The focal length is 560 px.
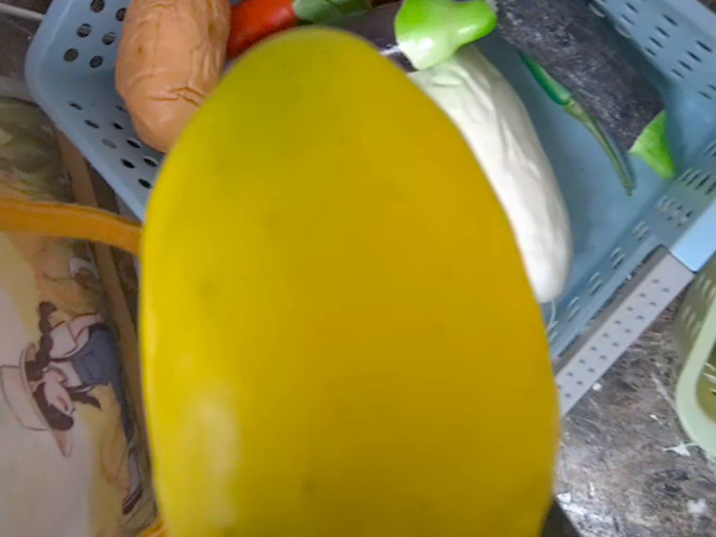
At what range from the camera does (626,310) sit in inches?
7.70

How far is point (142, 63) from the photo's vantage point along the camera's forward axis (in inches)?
10.32

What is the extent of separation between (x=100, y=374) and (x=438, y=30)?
23.0 cm

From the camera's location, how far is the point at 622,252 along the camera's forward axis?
9.61 inches

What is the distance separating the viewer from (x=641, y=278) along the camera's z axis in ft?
0.640

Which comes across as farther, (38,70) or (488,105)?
(38,70)

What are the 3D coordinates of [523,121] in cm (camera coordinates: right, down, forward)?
(7.6, -6.4, 24.4)

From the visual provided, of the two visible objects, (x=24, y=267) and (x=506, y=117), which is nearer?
(x=506, y=117)

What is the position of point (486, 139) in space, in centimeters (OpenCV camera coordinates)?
(5.7, -5.4, 23.6)

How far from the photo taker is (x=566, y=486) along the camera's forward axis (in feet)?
0.987

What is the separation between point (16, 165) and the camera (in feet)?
1.010

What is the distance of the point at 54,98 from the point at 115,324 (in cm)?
11.7

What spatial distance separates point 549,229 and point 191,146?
20.0 centimetres

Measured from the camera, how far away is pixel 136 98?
0.268m

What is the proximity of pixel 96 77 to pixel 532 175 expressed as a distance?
24.5cm

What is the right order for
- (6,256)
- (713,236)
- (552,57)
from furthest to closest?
(6,256) > (552,57) > (713,236)

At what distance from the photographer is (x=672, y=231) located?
200mm

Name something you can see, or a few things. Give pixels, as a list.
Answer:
- yellow fruit (347, 353)
